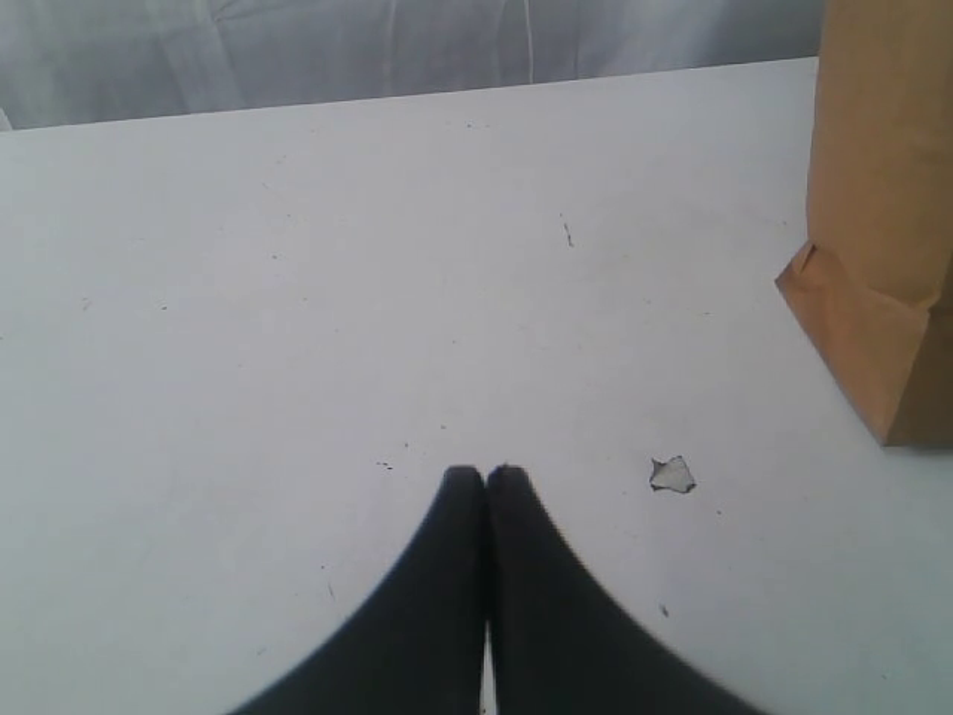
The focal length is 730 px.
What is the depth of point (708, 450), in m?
0.361
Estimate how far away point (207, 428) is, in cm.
39.0
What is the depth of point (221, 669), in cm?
29.2
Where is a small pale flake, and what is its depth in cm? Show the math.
Position in the image: (673, 474)
Endpoints: (651, 475), (691, 475)
Apparent size = 691 - 651 = 40 px
Actual size: about 1.9 cm
Distance = focal length * actual size / apparent size = 730 * 1.9 / 40 = 34.7 cm
